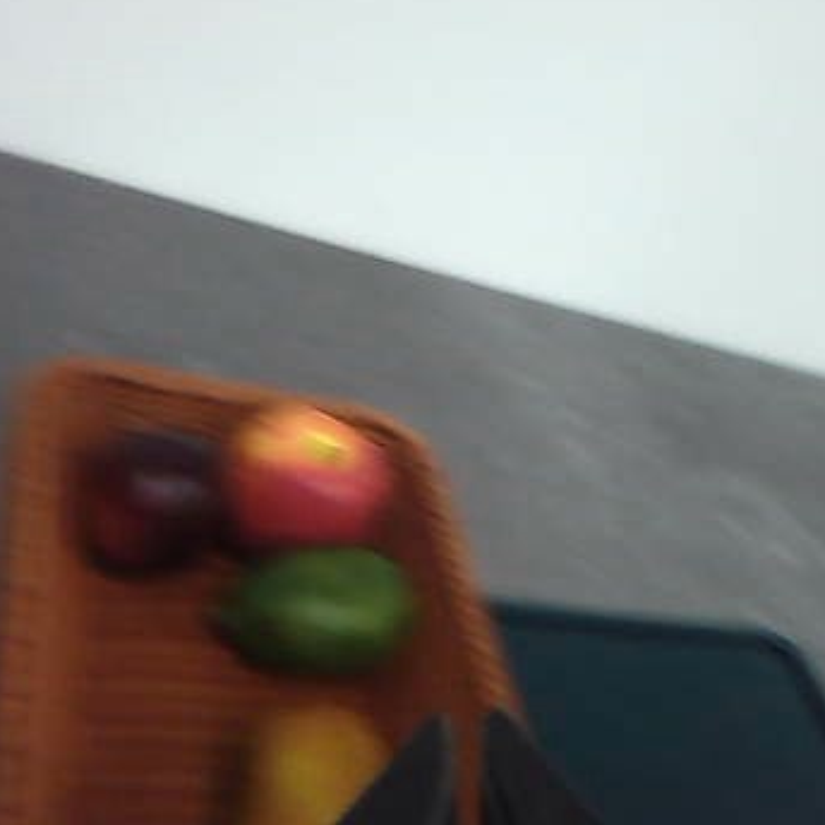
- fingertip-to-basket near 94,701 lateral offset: Left: 145mm
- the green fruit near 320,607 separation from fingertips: 328mm
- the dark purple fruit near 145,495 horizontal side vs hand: Left
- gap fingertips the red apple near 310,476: 360mm
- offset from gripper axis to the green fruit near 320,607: Left: 62mm, then down: 133mm
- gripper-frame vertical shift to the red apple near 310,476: Down: 92mm
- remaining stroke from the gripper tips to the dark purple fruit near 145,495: 311mm
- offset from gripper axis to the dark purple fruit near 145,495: Left: 134mm, then down: 90mm
